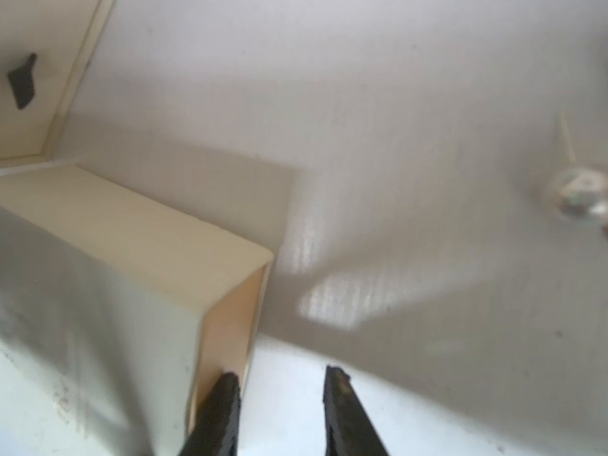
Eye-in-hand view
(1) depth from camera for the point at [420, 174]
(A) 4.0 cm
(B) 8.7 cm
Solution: B
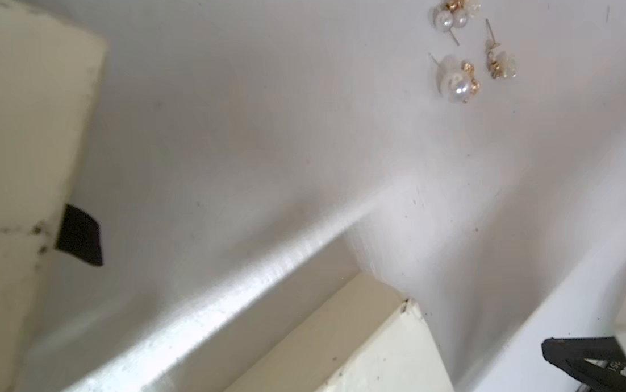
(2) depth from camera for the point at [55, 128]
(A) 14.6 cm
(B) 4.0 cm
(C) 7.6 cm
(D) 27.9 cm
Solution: C
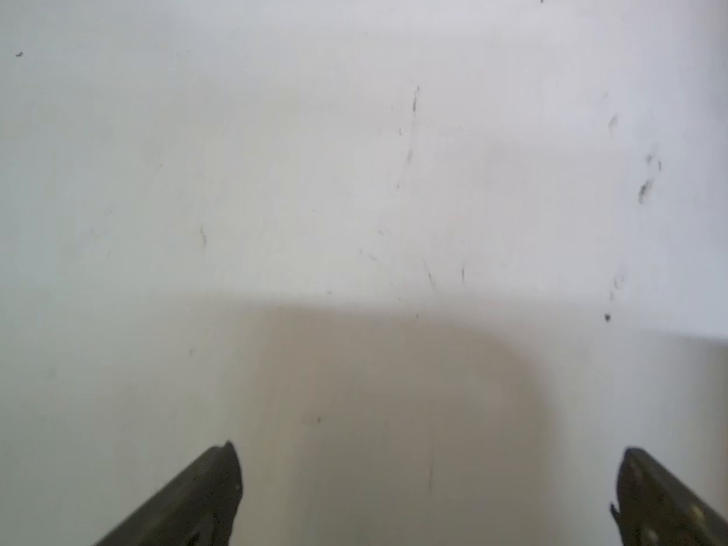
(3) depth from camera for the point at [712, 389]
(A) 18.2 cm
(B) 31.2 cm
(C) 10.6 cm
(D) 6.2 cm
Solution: C
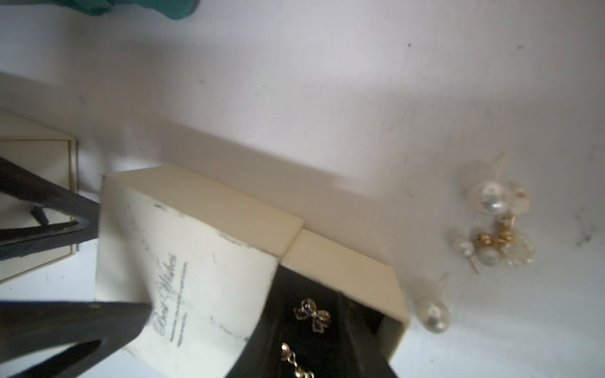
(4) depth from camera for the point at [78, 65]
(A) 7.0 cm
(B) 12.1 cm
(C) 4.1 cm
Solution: B
